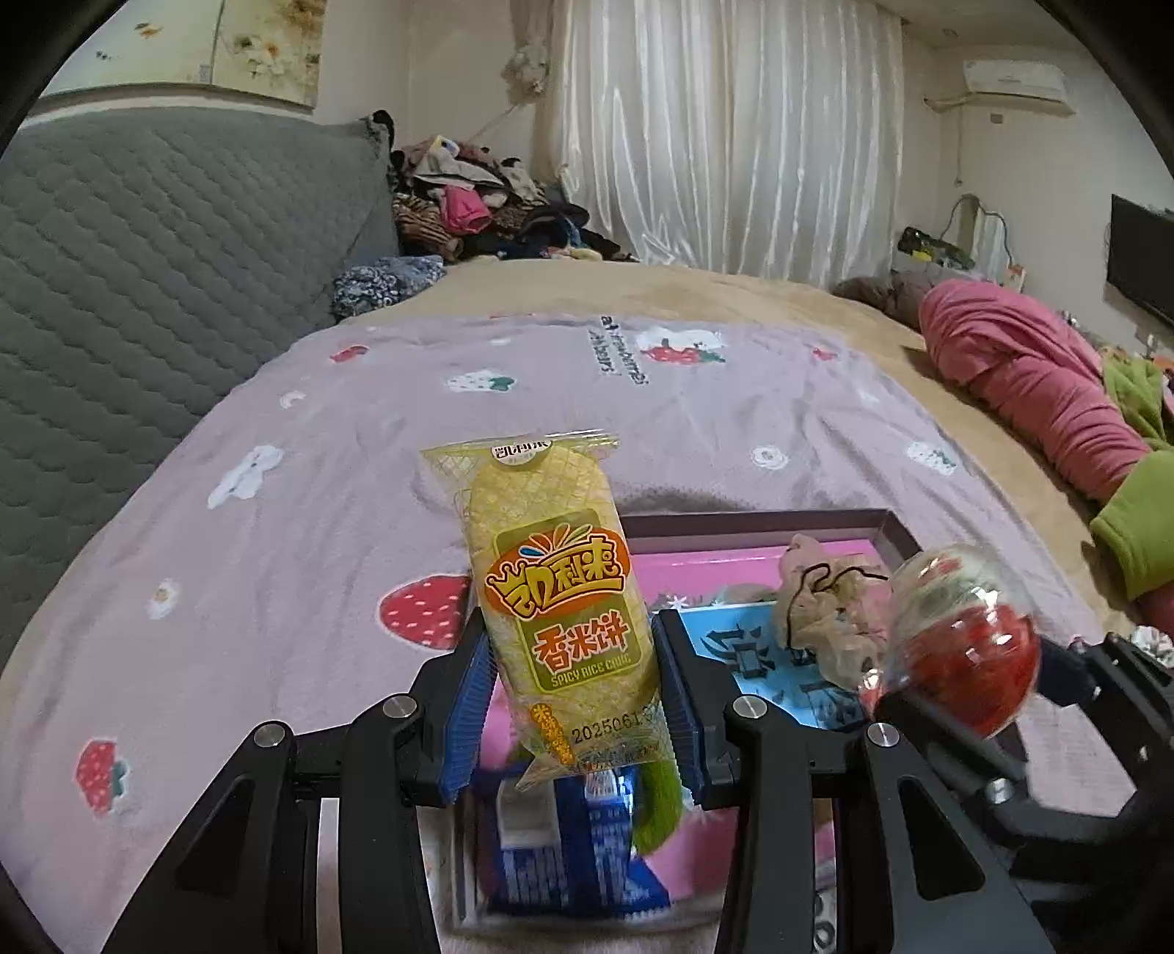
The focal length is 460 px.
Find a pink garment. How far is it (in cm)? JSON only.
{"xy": [467, 213], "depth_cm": 123.7}
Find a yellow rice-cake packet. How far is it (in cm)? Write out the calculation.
Location: (560, 601)
Opposite edges: (485, 616), (636, 586)
Apparent size = √((636 − 485)² + (616 − 586)²) = 154 px
True size ≈ 3.7 cm
Depth = focal length × true size / apparent size = 460 × 3.7 / 154 = 11.1 cm
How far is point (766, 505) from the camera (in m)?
0.329
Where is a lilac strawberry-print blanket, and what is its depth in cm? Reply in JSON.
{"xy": [287, 568], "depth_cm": 26.8}
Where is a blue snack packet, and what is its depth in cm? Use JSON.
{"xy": [552, 842], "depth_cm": 12.9}
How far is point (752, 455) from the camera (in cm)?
38.2
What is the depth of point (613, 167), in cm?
179.6
